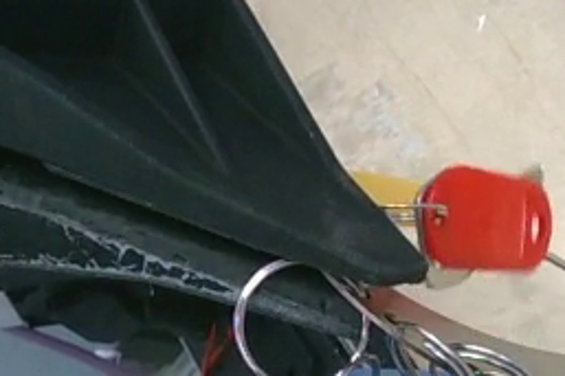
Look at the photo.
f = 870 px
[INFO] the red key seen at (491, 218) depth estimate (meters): 0.181
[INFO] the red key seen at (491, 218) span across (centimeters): 2.7
